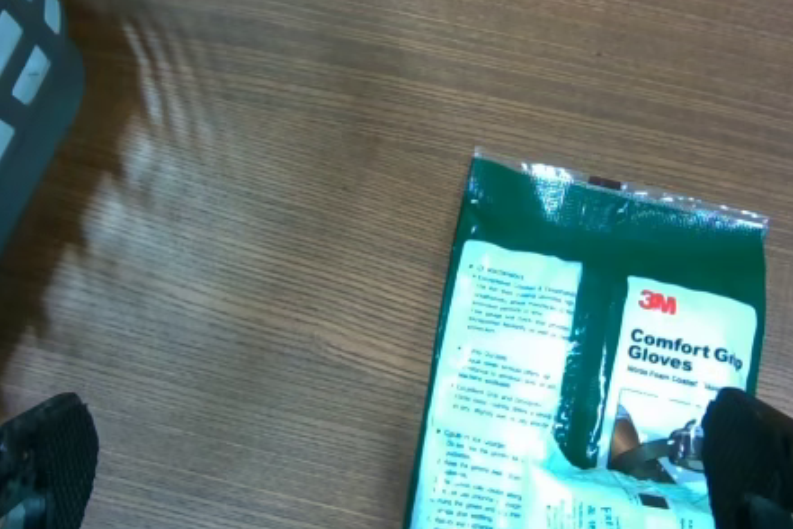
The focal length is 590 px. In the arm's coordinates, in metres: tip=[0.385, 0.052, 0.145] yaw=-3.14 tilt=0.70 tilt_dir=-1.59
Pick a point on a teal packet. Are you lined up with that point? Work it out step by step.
Teal packet: pixel (605, 310)
Where the gripper would land if lowered straight down: (390, 389)
Error right in the image: about 0.090 m
Error up in the image: about 0.034 m
Image right, in the arm's axes = (cos(yaw), sin(yaw)) = (cos(-3.14), sin(-3.14)) = (-1.000, -0.002)
Image up, in the arm's axes = (-sin(yaw), cos(yaw)) = (0.002, -1.000)
Move = error right * image right + error up * image up = 0.090 * (-1.000, -0.002) + 0.034 * (0.002, -1.000) = (-0.090, -0.034) m
Target = tip + move = (0.385, 0.052) + (-0.090, -0.034) = (0.295, 0.018) m
Length of the move = sqrt((-0.090)^2 + (-0.034)^2) = 0.096 m
Lined up (within 0.02 m)? 0.096 >= 0.02, so no
